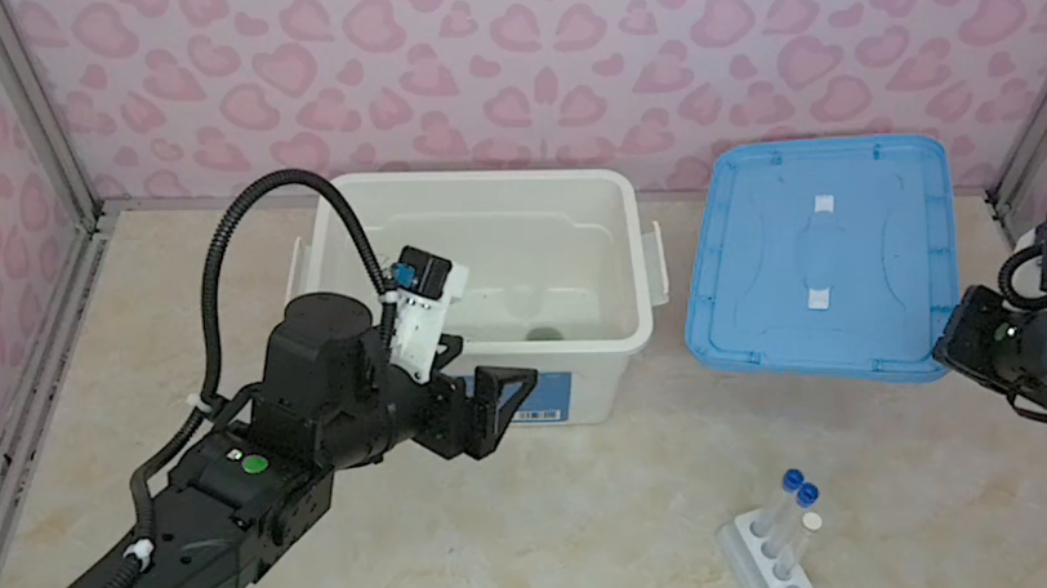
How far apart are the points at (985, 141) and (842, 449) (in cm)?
47.2
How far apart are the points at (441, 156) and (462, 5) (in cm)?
21.0
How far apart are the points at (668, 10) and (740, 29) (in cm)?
8.7
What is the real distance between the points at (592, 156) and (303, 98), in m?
0.363
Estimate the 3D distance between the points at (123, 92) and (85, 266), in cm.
22.5
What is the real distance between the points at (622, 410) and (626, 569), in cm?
17.3
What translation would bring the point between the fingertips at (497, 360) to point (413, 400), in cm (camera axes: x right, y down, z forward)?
-6.0, 2.1, -9.7
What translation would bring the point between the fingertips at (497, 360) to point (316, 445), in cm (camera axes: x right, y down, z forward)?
-11.4, 3.9, -17.8
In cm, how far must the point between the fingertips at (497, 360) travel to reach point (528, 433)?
24.5
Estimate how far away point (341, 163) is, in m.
1.223
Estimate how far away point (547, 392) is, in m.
0.946
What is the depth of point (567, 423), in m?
1.006
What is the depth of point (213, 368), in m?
0.634
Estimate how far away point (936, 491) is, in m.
0.967
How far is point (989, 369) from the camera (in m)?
0.765
